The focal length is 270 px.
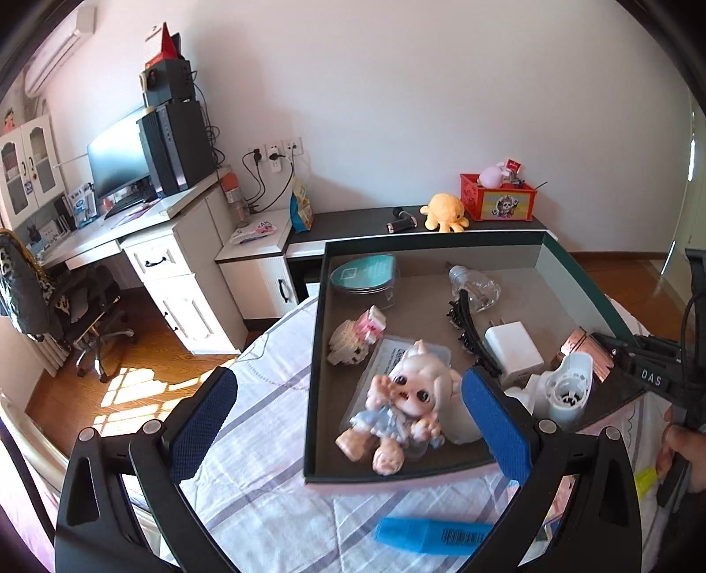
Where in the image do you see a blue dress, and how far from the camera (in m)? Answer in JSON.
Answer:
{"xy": [384, 422], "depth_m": 0.129}

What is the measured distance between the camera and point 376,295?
0.884ft

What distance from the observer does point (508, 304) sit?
0.263 m

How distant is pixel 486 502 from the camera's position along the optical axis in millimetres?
126

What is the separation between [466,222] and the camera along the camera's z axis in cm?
103.5

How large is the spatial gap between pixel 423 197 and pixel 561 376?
123.4cm

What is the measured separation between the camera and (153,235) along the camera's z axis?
75.5cm

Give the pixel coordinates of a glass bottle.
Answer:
(474, 286)

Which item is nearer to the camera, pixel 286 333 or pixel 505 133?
pixel 286 333

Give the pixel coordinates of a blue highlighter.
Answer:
(432, 533)

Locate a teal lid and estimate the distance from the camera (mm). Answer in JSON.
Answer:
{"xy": [364, 276], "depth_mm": 273}

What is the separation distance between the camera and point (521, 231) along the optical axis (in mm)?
278

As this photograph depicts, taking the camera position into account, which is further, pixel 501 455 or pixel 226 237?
pixel 226 237

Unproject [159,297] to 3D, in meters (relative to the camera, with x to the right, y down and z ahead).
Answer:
(-0.786, 0.030, 0.944)

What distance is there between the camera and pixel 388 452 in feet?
0.374

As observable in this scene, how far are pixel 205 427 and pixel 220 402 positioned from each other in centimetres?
1.3

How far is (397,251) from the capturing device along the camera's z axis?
0.980 feet

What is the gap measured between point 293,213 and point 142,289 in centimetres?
151.4

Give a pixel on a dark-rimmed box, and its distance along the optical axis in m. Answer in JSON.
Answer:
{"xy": [434, 240], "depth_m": 0.291}

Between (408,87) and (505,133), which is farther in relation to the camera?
(505,133)

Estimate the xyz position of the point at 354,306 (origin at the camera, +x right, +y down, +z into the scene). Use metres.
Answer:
(0.007, 0.016, 0.265)

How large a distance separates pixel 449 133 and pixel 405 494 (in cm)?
131.4
